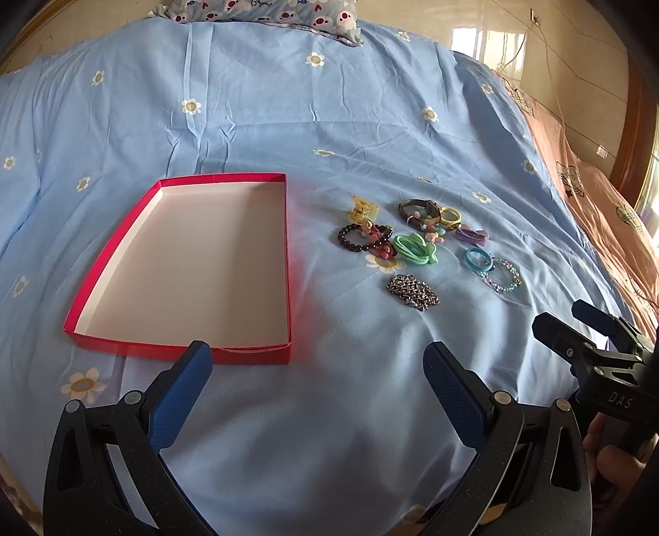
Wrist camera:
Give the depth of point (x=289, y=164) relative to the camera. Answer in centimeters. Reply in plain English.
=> Looking through the camera, point (x=289, y=164) is about 42.7 centimeters away.
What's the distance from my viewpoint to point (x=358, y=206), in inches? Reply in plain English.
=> Point (x=358, y=206) has a depth from the camera of 12.2 inches.
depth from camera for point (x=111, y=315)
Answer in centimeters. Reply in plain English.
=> Looking through the camera, point (x=111, y=315) is about 18.7 centimeters away.
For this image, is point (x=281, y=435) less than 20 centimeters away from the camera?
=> Yep
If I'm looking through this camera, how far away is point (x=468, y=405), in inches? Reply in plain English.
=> The z-distance from the camera to point (x=468, y=405) is 2.5 inches.
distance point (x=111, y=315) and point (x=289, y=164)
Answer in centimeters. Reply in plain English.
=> Point (x=111, y=315) and point (x=289, y=164) are 36.8 centimeters apart.
